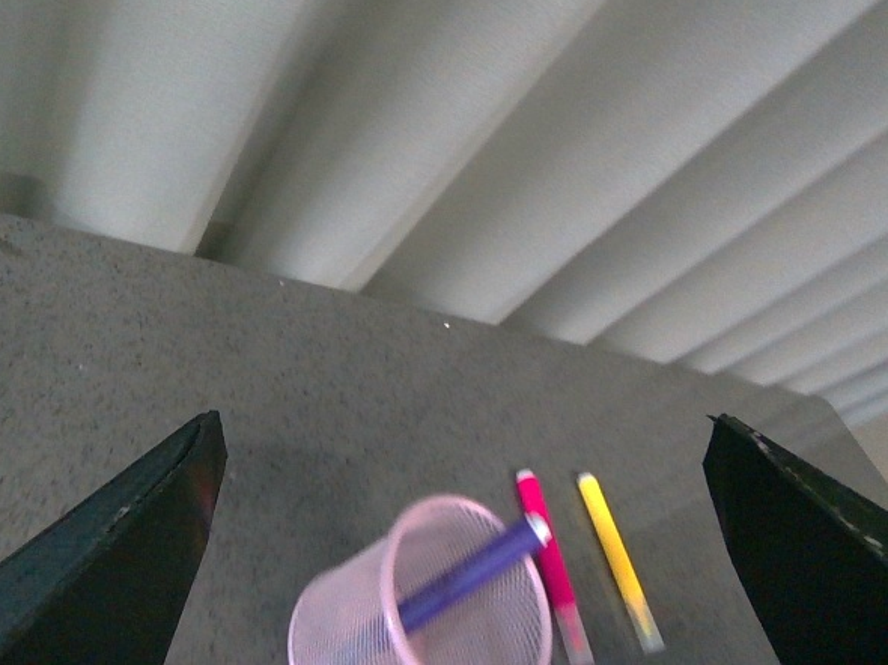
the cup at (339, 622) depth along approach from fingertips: 8.3 cm
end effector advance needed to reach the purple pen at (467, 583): 10.0 cm
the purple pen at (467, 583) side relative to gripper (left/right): right
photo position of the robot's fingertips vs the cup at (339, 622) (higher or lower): higher
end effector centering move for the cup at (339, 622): 3.8 cm to the left, 18.1 cm down
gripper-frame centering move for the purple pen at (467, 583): 2.0 cm to the right, 17.8 cm down
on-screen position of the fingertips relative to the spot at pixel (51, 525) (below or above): above
